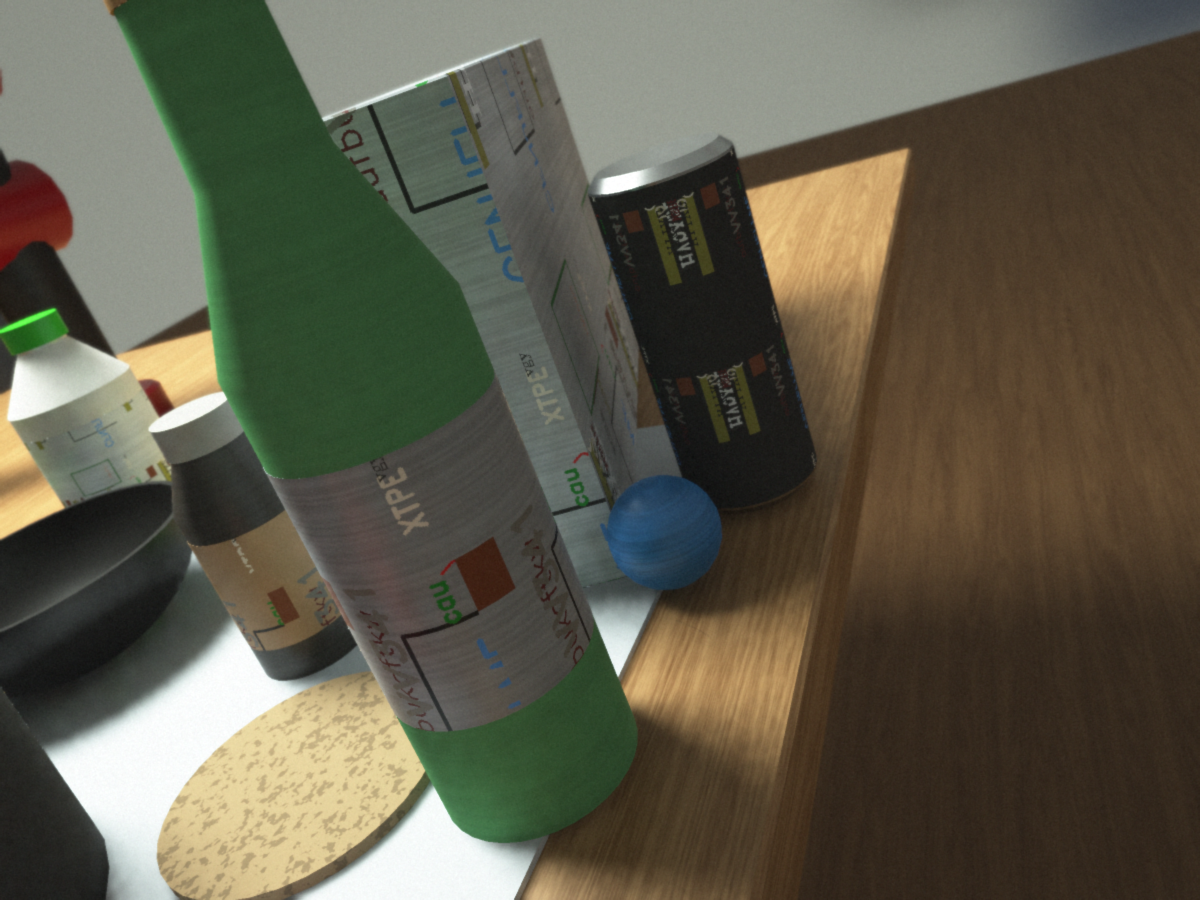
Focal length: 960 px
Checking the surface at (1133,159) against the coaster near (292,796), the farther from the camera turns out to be the surface at (1133,159).
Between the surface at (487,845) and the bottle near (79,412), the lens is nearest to the surface at (487,845).
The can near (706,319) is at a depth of 33.0 centimeters.
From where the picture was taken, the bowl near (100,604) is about 39.4 centimeters away.
